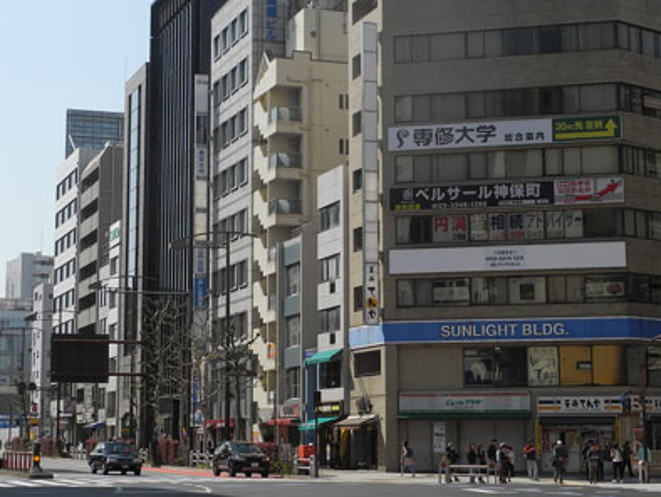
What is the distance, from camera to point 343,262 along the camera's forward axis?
73.6 m

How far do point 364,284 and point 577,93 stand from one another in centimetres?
1474

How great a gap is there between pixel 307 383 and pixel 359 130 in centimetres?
1684

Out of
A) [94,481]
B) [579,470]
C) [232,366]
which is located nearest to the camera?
[94,481]

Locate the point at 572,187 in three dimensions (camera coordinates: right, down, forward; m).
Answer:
(12.28, -3.11, 65.51)

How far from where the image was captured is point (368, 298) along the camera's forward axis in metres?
66.2

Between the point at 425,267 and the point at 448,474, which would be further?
the point at 425,267

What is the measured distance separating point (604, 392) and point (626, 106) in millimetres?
14616

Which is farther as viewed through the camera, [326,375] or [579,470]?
[326,375]

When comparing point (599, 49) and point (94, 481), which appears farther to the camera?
point (599, 49)

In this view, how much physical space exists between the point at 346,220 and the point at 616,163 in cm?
1601

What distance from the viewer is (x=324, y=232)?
76.8m

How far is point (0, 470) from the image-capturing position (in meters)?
60.5

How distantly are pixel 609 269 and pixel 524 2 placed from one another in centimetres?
1464

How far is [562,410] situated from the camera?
64.4 meters

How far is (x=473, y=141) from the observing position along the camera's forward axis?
6620cm

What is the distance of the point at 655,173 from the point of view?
221 feet

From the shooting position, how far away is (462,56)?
6741 centimetres

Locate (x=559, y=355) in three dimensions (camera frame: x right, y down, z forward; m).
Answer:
(11.51, 5.34, 65.29)

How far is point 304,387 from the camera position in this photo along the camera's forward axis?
259 ft

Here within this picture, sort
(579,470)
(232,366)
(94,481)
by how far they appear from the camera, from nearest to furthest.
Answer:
(94,481) < (579,470) < (232,366)

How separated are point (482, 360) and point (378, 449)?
7298mm

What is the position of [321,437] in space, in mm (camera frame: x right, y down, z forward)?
(-538, 10849, 74620)
